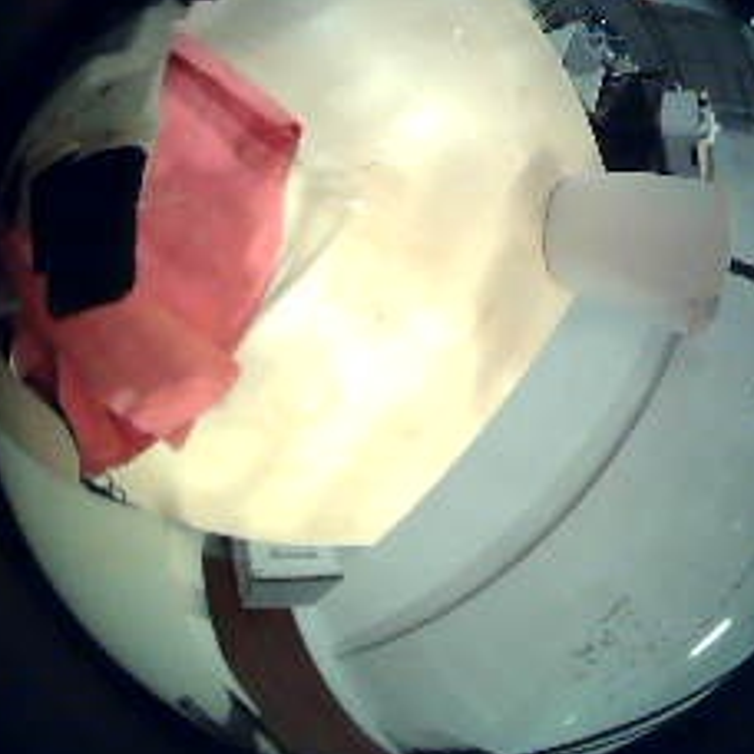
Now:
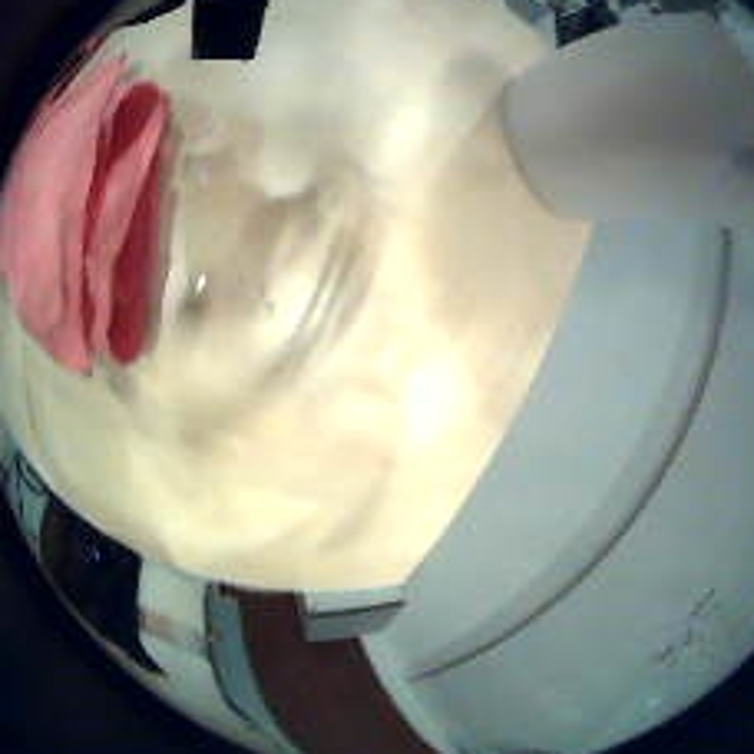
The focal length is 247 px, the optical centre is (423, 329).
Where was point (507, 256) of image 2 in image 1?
[518, 305]
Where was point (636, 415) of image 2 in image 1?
[573, 436]
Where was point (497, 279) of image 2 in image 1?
[509, 319]
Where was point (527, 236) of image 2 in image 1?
[534, 294]
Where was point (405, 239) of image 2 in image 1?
[467, 285]
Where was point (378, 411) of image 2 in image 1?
[416, 394]
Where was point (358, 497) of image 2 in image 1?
[378, 457]
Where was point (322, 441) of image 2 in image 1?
[374, 410]
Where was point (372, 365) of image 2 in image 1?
[424, 362]
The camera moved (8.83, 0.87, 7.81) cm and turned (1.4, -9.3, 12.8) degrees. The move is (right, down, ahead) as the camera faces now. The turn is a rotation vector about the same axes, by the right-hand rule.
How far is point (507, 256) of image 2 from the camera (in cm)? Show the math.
In image 1: (518, 305)
Lens distortion: small
With the camera's turn undone = (518, 305) rotated by (-1.4, 9.3, -12.8) degrees = (559, 283)
Disparity in x = 559 - 507 = 52 px
Pixels from centre = 559 - 423 = 136 px
Depth = (focal length · move right - pixels from centre · move ahead) / disparity = (247 · 8.83 - 136 · 7.81) / 52 = (2181.01 - 1062.16) / 52 = 1118.85 / 52 = 21.5 cm
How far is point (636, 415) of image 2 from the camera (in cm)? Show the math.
In image 1: (573, 436)
Lens distortion: too large to triangulate
Estimated depth ≈ 45.9 cm
